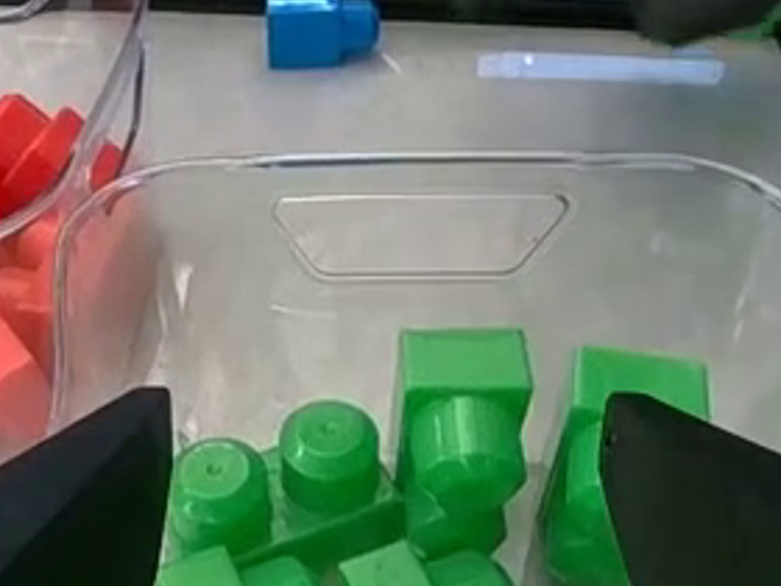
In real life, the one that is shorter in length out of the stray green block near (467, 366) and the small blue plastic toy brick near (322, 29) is the stray green block.
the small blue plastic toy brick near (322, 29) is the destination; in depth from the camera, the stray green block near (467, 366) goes farther
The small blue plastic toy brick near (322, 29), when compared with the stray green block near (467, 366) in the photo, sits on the left.
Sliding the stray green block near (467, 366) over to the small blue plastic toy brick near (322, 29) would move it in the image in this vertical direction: up.
